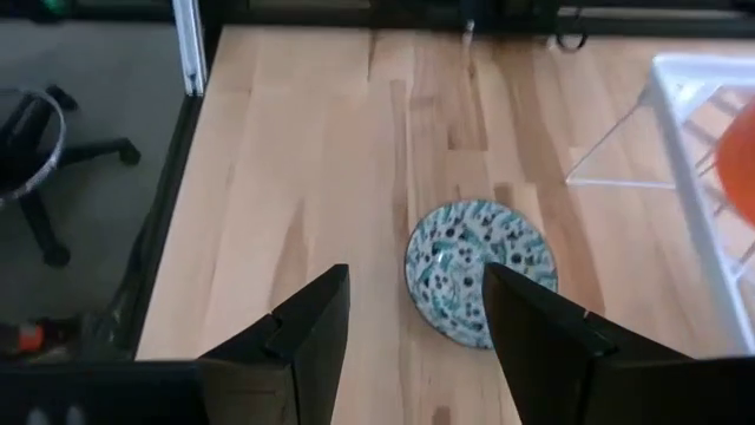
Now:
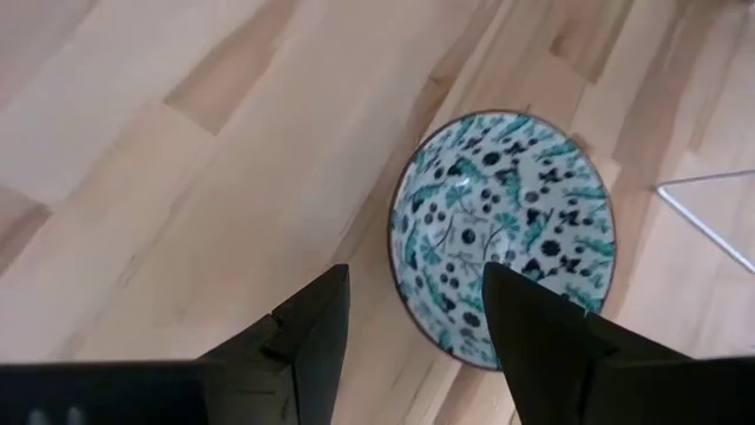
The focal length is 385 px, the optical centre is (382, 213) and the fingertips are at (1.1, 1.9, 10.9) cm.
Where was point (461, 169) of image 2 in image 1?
[438, 247]
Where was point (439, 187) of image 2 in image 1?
[432, 265]
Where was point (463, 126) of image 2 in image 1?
[420, 229]
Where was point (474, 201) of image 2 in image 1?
[458, 259]
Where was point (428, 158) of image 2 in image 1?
[414, 256]
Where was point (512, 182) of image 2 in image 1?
[471, 236]
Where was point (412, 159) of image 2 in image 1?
[405, 262]
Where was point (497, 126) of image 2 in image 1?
[438, 217]
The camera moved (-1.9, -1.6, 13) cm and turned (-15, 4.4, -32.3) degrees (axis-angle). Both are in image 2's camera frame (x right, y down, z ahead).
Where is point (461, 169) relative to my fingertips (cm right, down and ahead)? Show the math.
Match in image 1: (438, 247)
Lens distortion: small
Without the rotation = (438, 247) rotated by (15, -4.4, 32.3) degrees = (411, 167)
Shift in x = 411 - 461 = -50 px
Pixels from centre = 411 - 382 = 29 px
Depth = (focal length · move right - pixels from centre · move ahead) / shift = (385 · (-1.9) - 29 · 13) / (-50) = (-731.5 - 377) / (-50) = -1108.5 / (-50) = 22.2 cm
Right of the camera = (x - centre x) · depth / focal length = (461 - 382) · 22.2 / 385 = 4.6 cm
Down from the camera = (y - centre y) · depth / focal length = (169 - 213) · 22.2 / 385 = -2.5 cm
From the fingertips = (right, down, depth) - fingertips = (4.6, -2.5, 22.2) - (1.1, 1.9, 10.9) = (3.5, -4.4, 11.3) cm
If I closed now, would that point be between the fingertips? no
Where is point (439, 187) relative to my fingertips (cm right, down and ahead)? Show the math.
Match in image 1: (432, 265)
Lens distortion: small
Without the rotation = (432, 265) rotated by (15, -4.4, 32.3) degrees = (396, 179)
Shift in x = 396 - 439 = -43 px
Pixels from centre = 396 - 382 = 14 px
Depth = (focal length · move right - pixels from centre · move ahead) / shift = (385 · (-1.9) - 14 · 13) / (-43) = (-731.5 - 182) / (-43) = -913.5 / (-43) = 21.2 cm
Right of the camera = (x - centre x) · depth / focal length = (439 - 382) · 21.2 / 385 = 3.1 cm
Down from the camera = (y - centre y) · depth / focal length = (187 - 213) · 21.2 / 385 = -1.4 cm
From the fingertips = (right, down, depth) - fingertips = (3.1, -1.4, 21.2) - (1.1, 1.9, 10.9) = (2.0, -3.3, 10.3) cm
If I closed now, would that point be between the fingertips? no
